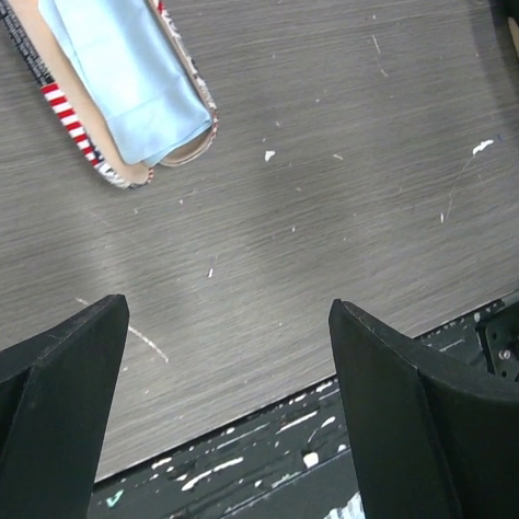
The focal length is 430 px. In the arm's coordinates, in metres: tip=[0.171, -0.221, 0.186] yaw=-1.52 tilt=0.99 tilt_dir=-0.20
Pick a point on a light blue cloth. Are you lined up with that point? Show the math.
Light blue cloth: pixel (113, 39)
Spot straight below the gripper: (144, 295)
Error right in the image ≈ -0.029 m
Error up in the image ≈ 0.173 m
Image right, in the arm's axes = (cos(yaw), sin(yaw)) = (cos(-1.52), sin(-1.52)) = (0.051, -0.999)
Image up, in the arm's axes = (-sin(yaw), cos(yaw)) = (0.999, 0.051)
Move = error right × image right + error up × image up = -0.029 × (0.051, -0.999) + 0.173 × (0.999, 0.051) = (0.171, 0.038) m
New position = tip + move = (0.171, -0.221) + (0.171, 0.038) = (0.342, -0.183) m
Length of the move = √(0.171² + 0.038²) = 0.175 m
Lined up (within 0.02 m)? 0.175 ≥ 0.02, so no
